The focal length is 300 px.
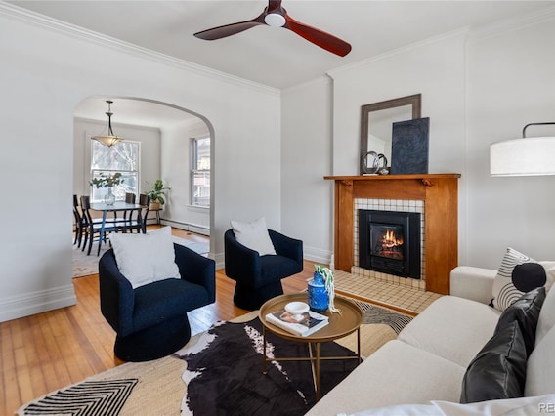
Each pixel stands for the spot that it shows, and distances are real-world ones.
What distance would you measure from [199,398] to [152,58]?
146 inches

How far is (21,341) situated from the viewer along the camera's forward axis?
2.47 meters

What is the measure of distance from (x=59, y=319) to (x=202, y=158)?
527 cm

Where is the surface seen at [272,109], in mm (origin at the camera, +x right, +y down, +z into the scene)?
(-84, -1693, 5192)

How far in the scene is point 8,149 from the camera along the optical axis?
284 cm

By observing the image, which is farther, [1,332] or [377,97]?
[377,97]

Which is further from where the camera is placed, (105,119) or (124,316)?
(105,119)

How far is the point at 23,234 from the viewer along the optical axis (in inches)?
117

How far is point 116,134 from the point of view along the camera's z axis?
8013mm

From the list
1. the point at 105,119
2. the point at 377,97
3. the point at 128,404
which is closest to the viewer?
the point at 128,404

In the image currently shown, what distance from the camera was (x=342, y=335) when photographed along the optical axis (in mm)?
1631

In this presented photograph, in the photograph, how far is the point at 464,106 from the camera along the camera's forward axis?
3.19m

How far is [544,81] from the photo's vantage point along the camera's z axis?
275 centimetres

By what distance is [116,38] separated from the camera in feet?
11.2

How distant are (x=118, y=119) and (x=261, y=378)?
763cm

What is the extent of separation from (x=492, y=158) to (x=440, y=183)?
41.1 inches

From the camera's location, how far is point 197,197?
7784 millimetres

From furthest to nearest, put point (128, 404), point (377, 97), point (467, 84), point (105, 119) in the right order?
point (105, 119)
point (377, 97)
point (467, 84)
point (128, 404)

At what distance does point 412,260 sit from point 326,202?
156cm

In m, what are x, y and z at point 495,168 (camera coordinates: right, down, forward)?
(1.69, -0.31, 2.26)

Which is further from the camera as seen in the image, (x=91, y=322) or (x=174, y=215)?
(x=174, y=215)

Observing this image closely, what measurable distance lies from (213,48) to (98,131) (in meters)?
5.59

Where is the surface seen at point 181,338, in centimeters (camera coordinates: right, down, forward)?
(-73, 99, 232)
